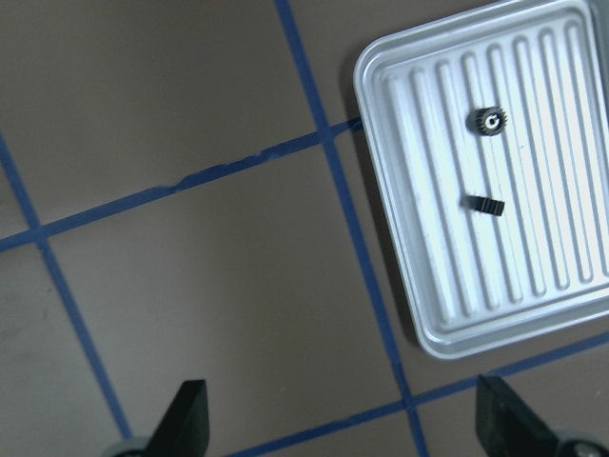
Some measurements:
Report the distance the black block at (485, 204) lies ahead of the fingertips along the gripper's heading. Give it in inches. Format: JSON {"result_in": 7.9}
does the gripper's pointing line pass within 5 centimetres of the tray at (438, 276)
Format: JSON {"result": false}
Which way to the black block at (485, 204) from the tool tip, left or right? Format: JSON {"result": "right"}
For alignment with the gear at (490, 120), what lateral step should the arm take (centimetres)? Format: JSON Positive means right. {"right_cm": 13.0}
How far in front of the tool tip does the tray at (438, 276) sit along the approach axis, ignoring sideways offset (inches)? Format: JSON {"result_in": 8.3}
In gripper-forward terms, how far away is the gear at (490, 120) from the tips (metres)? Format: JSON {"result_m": 0.198}
